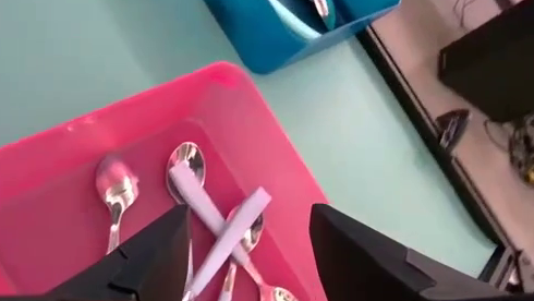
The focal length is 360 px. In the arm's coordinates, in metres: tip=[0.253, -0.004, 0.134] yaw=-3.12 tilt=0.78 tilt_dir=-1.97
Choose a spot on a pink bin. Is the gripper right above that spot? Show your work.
Pink bin: at (17, 215)
Going straight down, the gripper lands at: (156, 263)
Gap right in the image ≈ -0.086 m
Gap up in the image ≈ 0.025 m
Image right, in the arm's axes = (cos(yaw), sin(yaw)) = (cos(-3.12), sin(-3.12)) = (-1.000, -0.022)
Image up, in the arm's axes = (-sin(yaw), cos(yaw)) = (0.022, -1.000)
Move = gap right × image right + gap up × image up = -0.086 × (-1.000, -0.022) + 0.025 × (0.022, -1.000) = (0.087, -0.023) m
Target = tip + move = (0.253, -0.004) + (0.087, -0.023) = (0.340, -0.027) m
Length of the move = √(0.087² + (-0.023)²) = 0.090 m
Lined up (within 0.02 m)? 0.090 ≥ 0.02, so no
